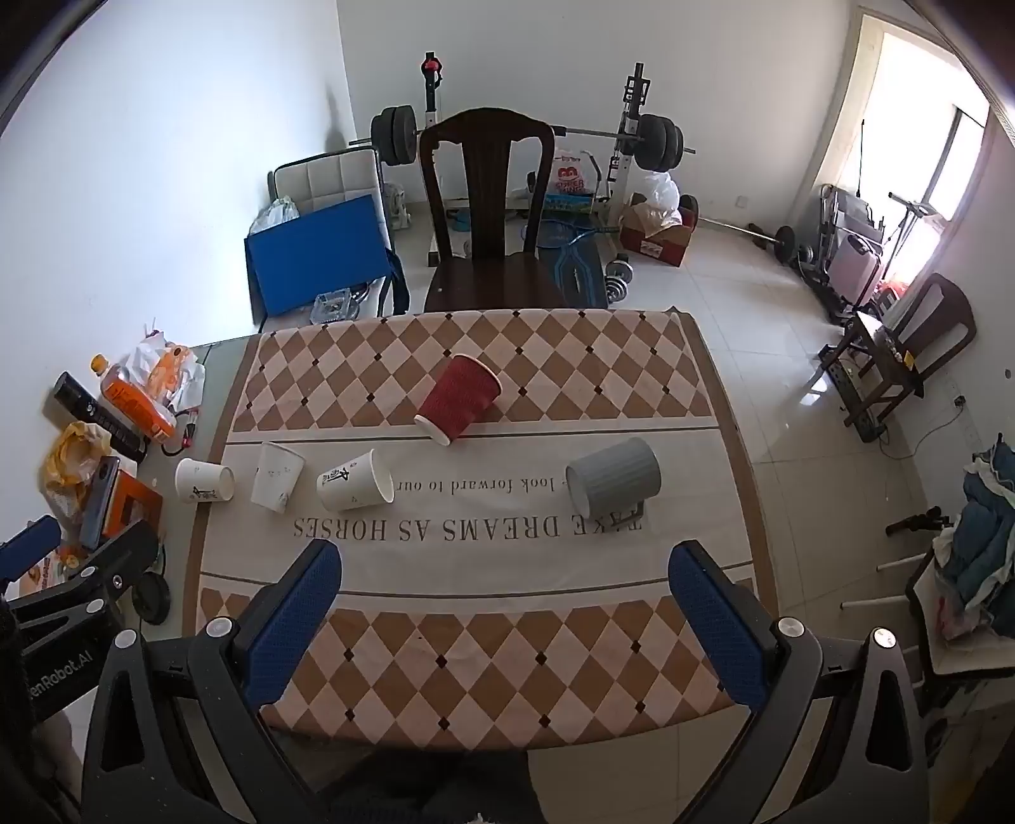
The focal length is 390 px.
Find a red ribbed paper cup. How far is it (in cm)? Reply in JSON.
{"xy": [457, 398], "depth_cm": 52.6}
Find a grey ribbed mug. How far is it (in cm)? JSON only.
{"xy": [614, 476], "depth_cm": 45.7}
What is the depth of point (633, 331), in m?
0.684
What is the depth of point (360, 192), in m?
1.100
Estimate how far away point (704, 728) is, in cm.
84.6
